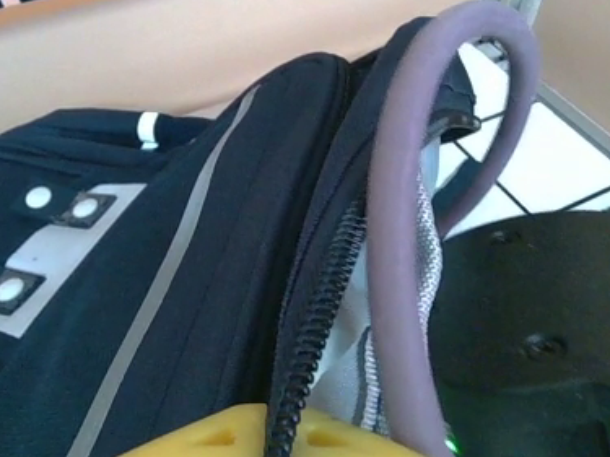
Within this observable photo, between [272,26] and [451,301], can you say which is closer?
[451,301]

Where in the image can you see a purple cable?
(404, 265)

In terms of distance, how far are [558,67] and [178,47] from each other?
0.357 m

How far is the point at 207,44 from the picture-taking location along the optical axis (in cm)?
49.5

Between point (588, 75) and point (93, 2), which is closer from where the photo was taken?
point (93, 2)

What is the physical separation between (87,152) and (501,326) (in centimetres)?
33.2

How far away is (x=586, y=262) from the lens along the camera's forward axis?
118mm

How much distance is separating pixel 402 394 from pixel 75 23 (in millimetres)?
415

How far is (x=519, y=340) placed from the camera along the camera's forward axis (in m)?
0.106

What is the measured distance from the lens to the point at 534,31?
0.622 meters

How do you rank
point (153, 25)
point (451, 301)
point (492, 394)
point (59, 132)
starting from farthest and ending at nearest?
point (153, 25), point (59, 132), point (451, 301), point (492, 394)

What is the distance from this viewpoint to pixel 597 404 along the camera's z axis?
3.70 inches

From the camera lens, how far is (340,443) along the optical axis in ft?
0.265

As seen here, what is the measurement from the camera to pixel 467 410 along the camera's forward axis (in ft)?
0.334

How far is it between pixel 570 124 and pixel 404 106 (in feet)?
1.651

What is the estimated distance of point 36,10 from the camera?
407 millimetres

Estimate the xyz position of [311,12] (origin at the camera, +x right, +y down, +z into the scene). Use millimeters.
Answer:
(5, -179, 527)

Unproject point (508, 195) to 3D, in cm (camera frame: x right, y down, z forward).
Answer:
(14.5, -2.4, 46.9)
